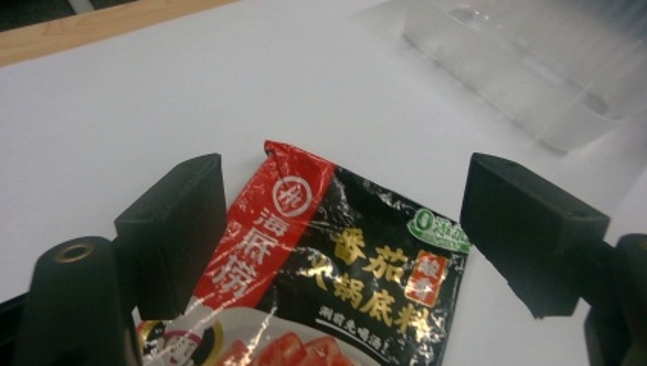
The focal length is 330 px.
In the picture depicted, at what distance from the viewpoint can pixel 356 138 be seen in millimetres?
279

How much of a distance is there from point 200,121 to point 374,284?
18.0 centimetres

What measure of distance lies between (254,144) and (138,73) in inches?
4.81

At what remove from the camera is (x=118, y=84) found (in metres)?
0.268

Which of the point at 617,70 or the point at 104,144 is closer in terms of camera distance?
the point at 104,144

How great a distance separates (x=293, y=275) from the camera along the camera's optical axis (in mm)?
187

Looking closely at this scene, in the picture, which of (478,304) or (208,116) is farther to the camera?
(208,116)

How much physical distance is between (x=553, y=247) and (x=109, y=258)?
9.3 cm

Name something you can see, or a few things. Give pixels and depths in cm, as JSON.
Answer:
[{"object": "packet", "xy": [336, 267], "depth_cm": 19.7}]

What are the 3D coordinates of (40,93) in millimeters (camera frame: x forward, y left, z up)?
(250, 215, 68)

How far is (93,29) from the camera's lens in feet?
1.056

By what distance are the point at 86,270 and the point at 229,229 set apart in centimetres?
12.6

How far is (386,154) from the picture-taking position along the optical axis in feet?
0.898

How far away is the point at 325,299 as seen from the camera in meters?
0.184

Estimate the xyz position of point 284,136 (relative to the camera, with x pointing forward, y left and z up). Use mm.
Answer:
(267, 31, 38)

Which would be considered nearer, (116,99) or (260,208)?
(260,208)

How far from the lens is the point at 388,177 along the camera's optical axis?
261 mm

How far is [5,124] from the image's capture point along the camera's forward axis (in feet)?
0.758
